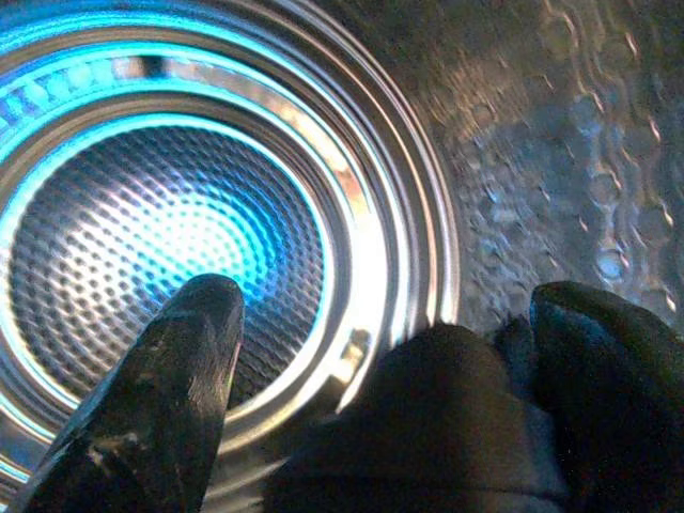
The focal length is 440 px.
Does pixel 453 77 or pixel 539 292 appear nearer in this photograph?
pixel 539 292

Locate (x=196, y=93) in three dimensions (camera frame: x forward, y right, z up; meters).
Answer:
(0.431, -0.148, 0.160)

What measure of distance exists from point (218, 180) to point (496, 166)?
10.61 inches

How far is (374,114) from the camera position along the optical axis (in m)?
0.446

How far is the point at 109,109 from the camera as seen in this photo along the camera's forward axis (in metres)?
0.401

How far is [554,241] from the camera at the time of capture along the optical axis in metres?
0.358

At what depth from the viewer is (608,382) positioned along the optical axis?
71 mm

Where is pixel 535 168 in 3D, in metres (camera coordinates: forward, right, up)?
(0.364, 0.160, 0.073)

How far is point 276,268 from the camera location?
47.4cm

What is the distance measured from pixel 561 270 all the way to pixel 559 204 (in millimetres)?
54

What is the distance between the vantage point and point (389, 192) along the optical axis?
0.467 m

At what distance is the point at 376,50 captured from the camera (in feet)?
1.485

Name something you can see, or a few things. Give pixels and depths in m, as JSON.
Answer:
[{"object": "perforated back wall", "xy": [139, 235], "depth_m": 0.418}]

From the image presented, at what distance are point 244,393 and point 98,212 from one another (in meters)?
0.237

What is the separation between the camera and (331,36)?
1.407 feet

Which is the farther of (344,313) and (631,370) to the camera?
(344,313)

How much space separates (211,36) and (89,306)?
276mm

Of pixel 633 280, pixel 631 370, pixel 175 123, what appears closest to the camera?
pixel 631 370
